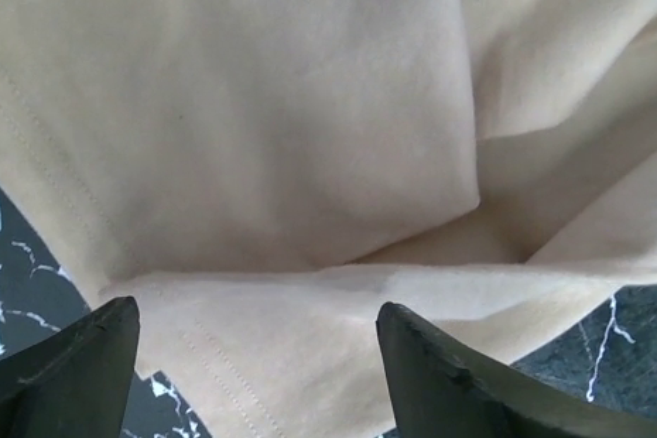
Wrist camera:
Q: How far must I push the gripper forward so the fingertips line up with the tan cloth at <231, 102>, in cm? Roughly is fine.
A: 6 cm
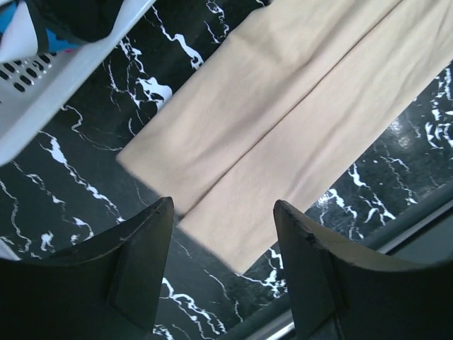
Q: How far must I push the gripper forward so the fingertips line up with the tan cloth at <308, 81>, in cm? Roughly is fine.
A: 19 cm
